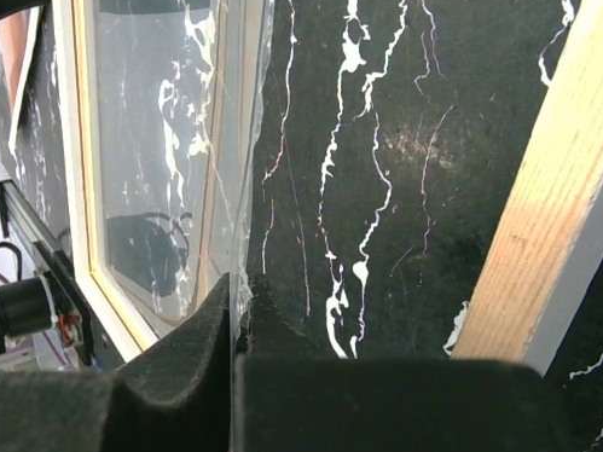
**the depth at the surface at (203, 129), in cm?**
~24 cm.

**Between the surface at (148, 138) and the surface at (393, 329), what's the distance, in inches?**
~7 in.

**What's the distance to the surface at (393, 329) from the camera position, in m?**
~0.17 m.

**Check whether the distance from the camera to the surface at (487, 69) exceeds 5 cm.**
Yes.

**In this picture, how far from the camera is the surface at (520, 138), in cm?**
~13 cm.

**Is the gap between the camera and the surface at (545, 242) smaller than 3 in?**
No.

